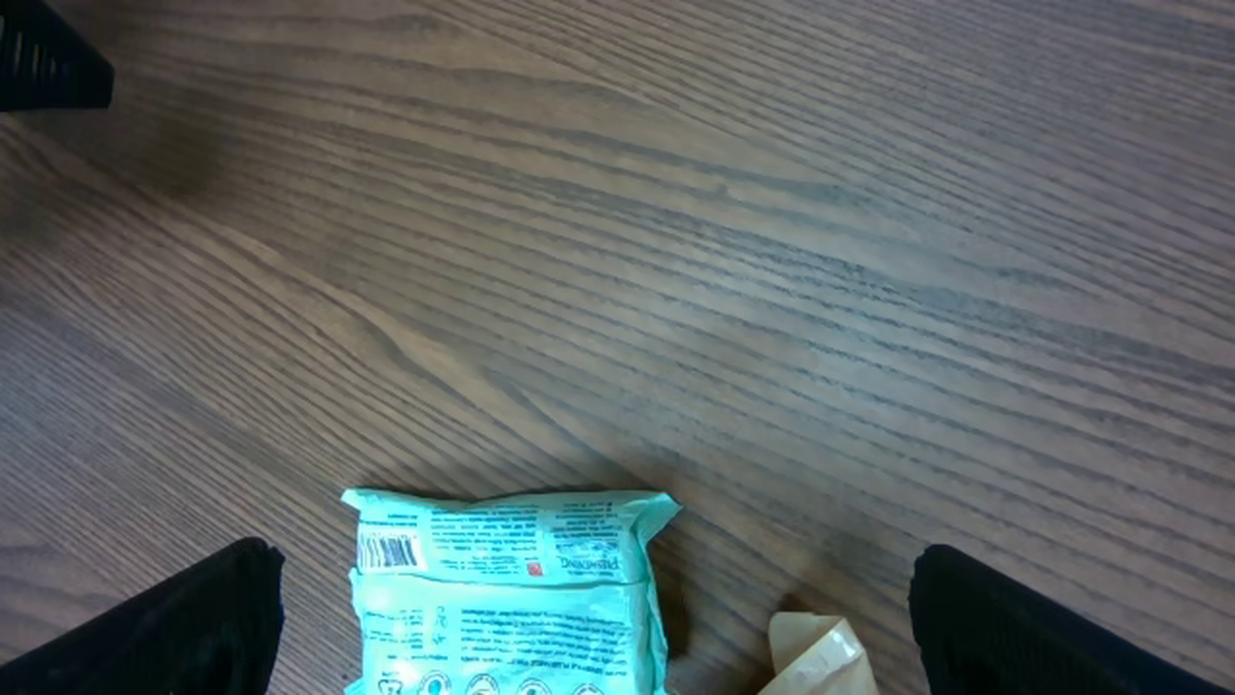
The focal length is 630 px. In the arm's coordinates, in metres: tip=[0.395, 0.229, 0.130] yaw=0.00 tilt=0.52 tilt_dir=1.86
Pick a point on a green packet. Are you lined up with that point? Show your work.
Green packet: pixel (514, 591)
Where the gripper would land: (672, 464)
Error right in the image ≈ -0.051 m
Error up in the image ≈ -0.041 m
Image right, in the arm's axes = (cos(yaw), sin(yaw)) = (cos(0.00), sin(0.00)) = (1.000, 0.000)
Image up, in the arm's axes = (-sin(yaw), cos(yaw)) = (0.000, 1.000)
Move = error right × image right + error up × image up = -0.051 × (1.000, 0.000) + (-0.041) × (0.000, 1.000) = (-0.051, -0.041) m
Goal = tip + move = (0.395, 0.229) + (-0.051, -0.041) = (0.344, 0.188) m
Length of the move = √((-0.051)² + (-0.041)²) = 0.065 m
Lined up (within 0.02 m)? 0.065 ≥ 0.02, so no
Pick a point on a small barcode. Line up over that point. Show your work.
Small barcode: pixel (386, 553)
Where the gripper would land: (672, 464)
Error right in the image ≈ -0.103 m
Error up in the image ≈ -0.033 m
Image right, in the arm's axes = (cos(yaw), sin(yaw)) = (cos(0.00), sin(0.00)) = (1.000, 0.000)
Image up, in the arm's axes = (-sin(yaw), cos(yaw)) = (0.000, 1.000)
Move = error right × image right + error up × image up = -0.103 × (1.000, 0.000) + (-0.033) × (0.000, 1.000) = (-0.103, -0.033) m
Goal = tip + move = (0.395, 0.229) + (-0.103, -0.033) = (0.292, 0.196) m
Length of the move = √((-0.103)² + (-0.033)²) = 0.108 m
Already lined up (within 0.02 m)? 0.108 ≥ 0.02, so no
